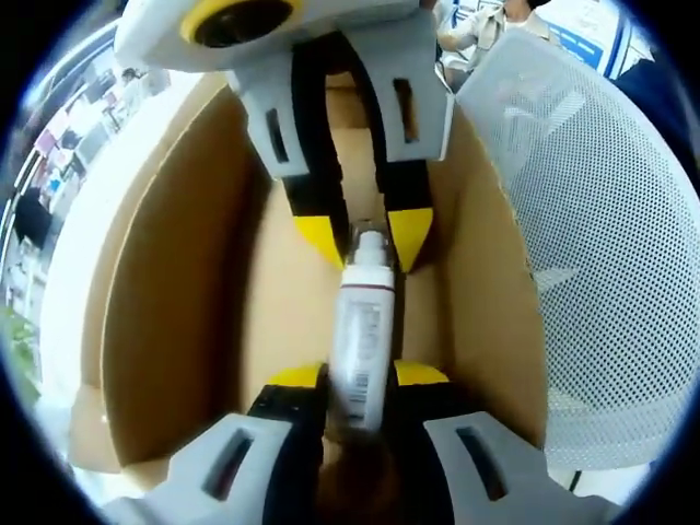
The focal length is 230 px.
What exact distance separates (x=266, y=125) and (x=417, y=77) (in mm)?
66

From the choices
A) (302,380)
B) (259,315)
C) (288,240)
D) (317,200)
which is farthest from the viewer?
(288,240)

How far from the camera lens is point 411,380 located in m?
0.084

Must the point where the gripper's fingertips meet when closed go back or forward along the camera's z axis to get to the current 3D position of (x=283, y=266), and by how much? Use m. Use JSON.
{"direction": "forward", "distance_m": 0.025}

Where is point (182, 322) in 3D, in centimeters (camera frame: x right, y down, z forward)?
(-9.9, 3.5, 9.9)

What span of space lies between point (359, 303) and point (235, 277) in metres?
0.093

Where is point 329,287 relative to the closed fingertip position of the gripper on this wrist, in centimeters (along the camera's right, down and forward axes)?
(-1.6, -3.4, 1.9)

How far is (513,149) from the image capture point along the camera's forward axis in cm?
18.6

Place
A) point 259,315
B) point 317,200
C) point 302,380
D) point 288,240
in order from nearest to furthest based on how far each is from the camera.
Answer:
1. point 302,380
2. point 317,200
3. point 259,315
4. point 288,240

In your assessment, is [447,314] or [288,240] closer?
[447,314]

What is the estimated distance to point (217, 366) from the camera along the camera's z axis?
11.9 centimetres

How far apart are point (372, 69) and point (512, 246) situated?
77 millimetres

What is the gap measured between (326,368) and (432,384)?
57 millimetres

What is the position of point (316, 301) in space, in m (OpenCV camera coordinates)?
(-0.026, 0.025, 0.140)

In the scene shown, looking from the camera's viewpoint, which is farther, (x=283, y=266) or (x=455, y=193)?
(x=283, y=266)

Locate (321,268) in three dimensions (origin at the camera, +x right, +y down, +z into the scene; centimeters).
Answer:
(-2.4, 0.5, 14.9)

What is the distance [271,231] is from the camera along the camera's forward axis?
0.160m

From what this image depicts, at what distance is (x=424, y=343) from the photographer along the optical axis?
0.407 ft

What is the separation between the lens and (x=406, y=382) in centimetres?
8.2

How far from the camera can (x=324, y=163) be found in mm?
101

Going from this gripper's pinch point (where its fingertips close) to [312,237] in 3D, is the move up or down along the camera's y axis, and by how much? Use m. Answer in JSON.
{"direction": "up", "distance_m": 0.062}

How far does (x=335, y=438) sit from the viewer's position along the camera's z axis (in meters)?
0.086

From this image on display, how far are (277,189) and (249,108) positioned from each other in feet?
0.326

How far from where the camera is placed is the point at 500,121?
0.199m

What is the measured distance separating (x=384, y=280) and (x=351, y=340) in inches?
1.32

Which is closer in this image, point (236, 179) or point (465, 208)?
point (465, 208)

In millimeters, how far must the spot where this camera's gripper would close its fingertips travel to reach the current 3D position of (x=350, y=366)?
26
